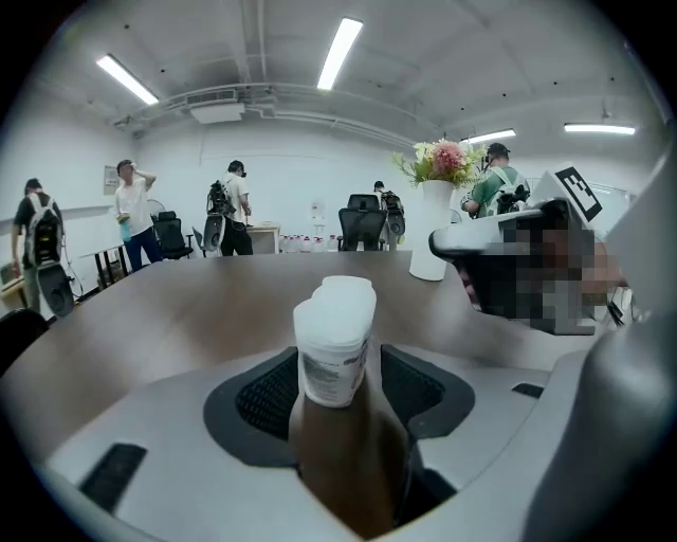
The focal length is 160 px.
Does the point at <289, 287> sit beyond the 0.1 meters mark from the camera?
A: Yes
B: No
A

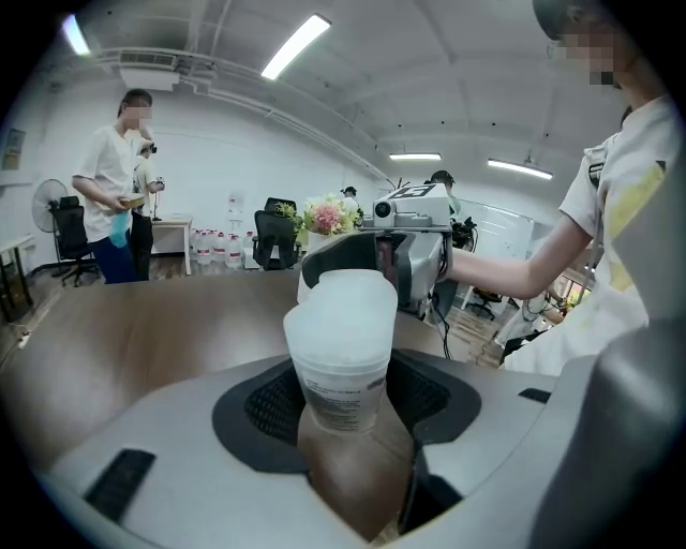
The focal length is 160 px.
Does the point at <385, 219> sit beyond the 0.4 meters mark from the camera?
A: Yes
B: No
B

